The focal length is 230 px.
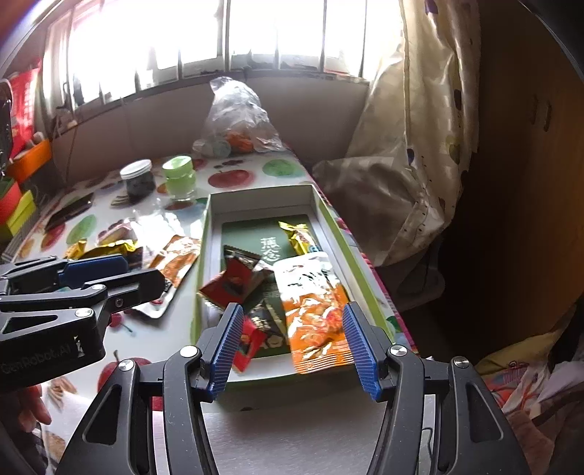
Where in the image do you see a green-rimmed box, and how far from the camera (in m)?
(204,234), 0.236 m

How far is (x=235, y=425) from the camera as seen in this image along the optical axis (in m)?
0.123

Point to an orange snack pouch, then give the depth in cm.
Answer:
(314, 314), 15.7 cm

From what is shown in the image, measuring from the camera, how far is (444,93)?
1.159 feet

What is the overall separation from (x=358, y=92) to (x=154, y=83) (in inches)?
24.91

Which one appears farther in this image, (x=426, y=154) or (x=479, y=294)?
(x=479, y=294)

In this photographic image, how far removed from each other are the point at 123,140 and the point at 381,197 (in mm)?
776

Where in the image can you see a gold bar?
[299,234]

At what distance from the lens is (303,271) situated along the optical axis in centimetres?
20.2

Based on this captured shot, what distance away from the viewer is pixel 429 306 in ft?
2.455

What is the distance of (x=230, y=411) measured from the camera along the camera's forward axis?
0.135 m

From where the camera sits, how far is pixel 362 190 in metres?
0.569

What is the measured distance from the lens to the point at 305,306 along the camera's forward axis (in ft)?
0.542

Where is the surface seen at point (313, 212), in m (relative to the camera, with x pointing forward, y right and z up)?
(0.317, 0.032, 0.052)

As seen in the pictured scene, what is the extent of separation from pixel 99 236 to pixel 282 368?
0.357 m

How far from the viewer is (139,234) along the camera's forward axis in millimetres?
284

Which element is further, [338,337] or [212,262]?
[212,262]

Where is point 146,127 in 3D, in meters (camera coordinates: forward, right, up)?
(0.488, -0.424, 0.357)

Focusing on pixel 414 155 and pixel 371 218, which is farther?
pixel 371 218

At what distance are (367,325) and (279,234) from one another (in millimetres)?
202
